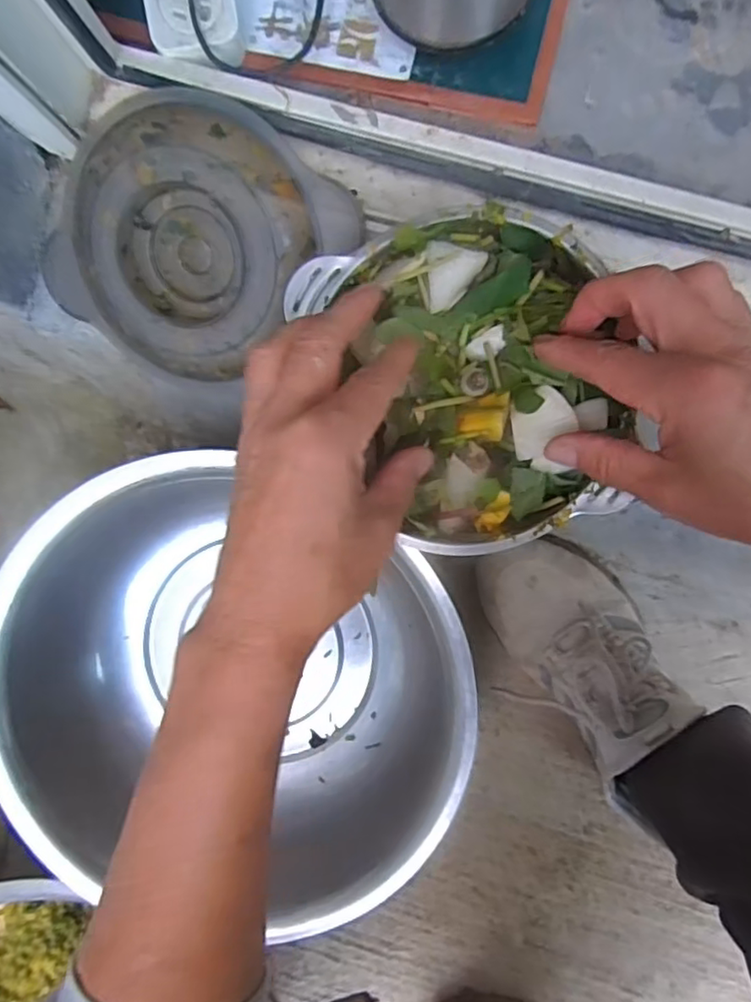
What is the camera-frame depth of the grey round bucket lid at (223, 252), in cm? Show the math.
Edge pixels: (77, 149), (280, 320)
Real size parallel to the image plane ≈ 16.3 cm
Size in the image = √((280 - 77)² + (320 - 149)²) = 265 px
Focal length ≈ 620 px
Depth = focal length · real size / size in the image = 620 · 16.3 / 265 = 38.1 cm
